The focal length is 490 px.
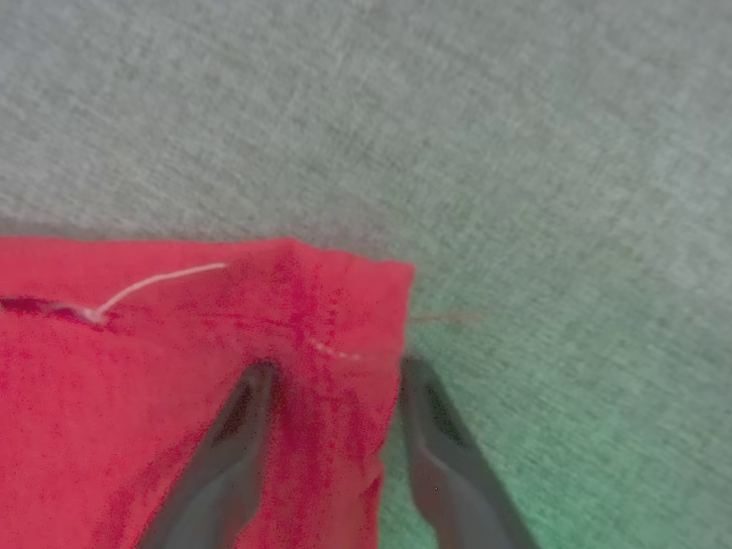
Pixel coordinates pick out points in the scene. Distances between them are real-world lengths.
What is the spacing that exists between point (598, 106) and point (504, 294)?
0.124 feet

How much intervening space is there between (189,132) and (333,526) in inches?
3.18

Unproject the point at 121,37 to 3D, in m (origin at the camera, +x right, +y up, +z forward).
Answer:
(-0.044, 0.043, 0.086)

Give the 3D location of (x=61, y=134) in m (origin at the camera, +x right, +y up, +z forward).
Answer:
(-0.056, 0.026, 0.085)

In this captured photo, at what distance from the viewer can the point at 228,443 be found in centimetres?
7.8

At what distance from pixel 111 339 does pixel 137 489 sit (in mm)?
31

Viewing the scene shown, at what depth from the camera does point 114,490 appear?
9.4 centimetres

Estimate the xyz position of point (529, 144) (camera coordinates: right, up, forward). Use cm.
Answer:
(2.9, 2.3, 9.1)

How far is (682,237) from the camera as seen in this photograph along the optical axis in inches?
3.67

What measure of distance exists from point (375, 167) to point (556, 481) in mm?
67

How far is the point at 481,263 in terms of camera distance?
0.300ft

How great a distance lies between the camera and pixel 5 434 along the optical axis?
92 millimetres

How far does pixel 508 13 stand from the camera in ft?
0.297

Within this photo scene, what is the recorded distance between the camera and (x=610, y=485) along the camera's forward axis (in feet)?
0.305

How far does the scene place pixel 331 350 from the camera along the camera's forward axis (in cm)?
9.4

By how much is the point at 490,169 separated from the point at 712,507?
0.251 feet

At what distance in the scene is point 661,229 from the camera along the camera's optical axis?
0.093 m
